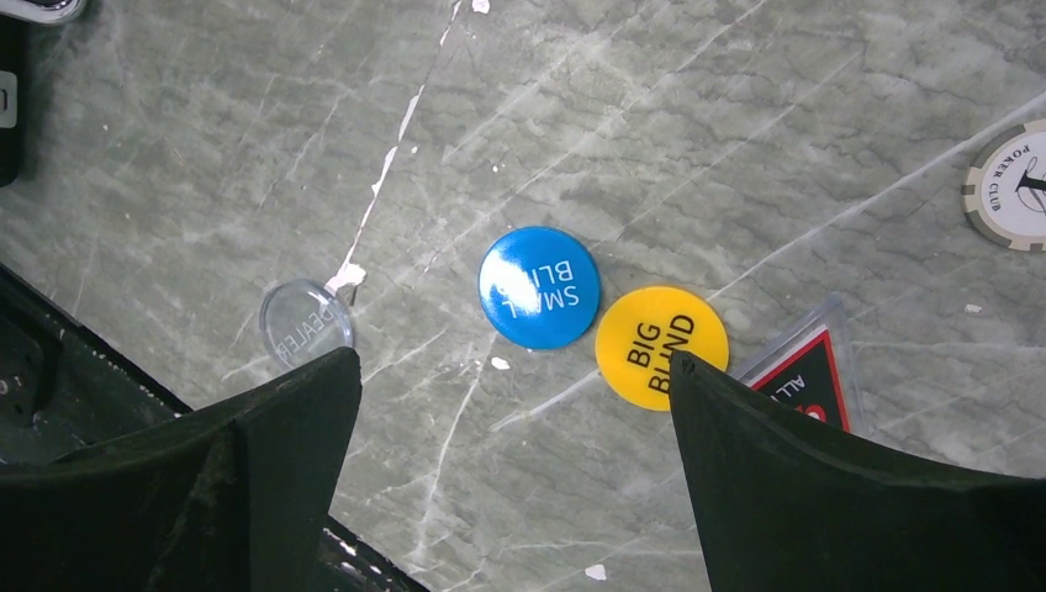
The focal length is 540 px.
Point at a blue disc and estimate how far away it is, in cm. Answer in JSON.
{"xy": [539, 287], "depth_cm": 21.3}
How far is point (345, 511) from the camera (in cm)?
27.9
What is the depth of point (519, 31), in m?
0.198
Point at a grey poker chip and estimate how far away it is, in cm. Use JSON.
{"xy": [1013, 185], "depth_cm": 16.3}
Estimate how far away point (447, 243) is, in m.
0.227
